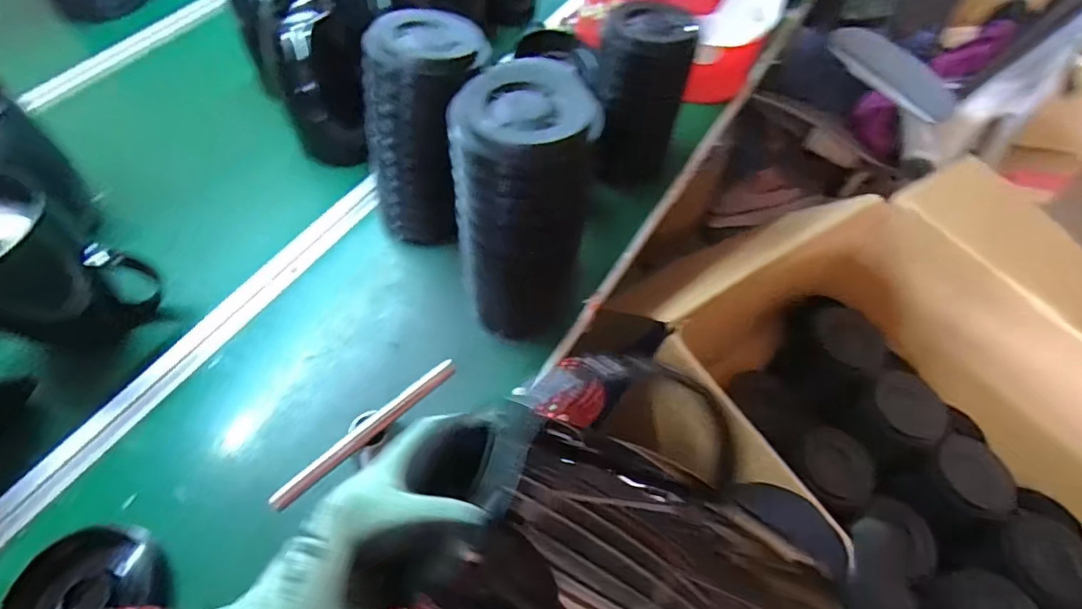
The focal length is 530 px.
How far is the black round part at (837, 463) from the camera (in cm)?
86.9
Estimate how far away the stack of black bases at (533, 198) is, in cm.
54.1
